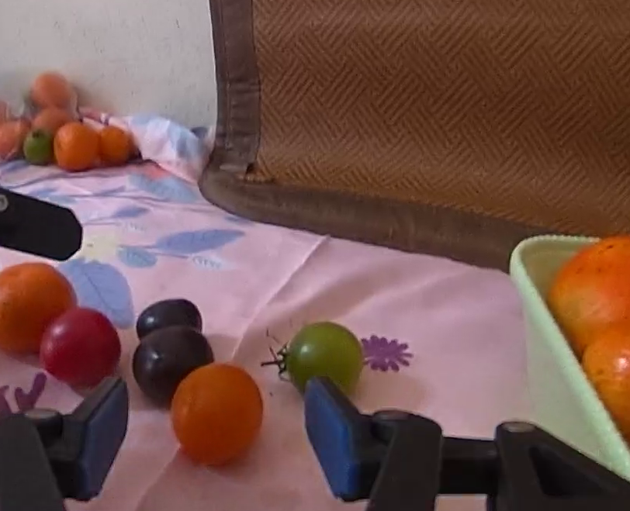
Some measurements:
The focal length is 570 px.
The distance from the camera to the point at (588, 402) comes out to 14 centimetres.
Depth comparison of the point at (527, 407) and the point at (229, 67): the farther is the point at (229, 67).
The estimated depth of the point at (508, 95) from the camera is 36 centimetres.
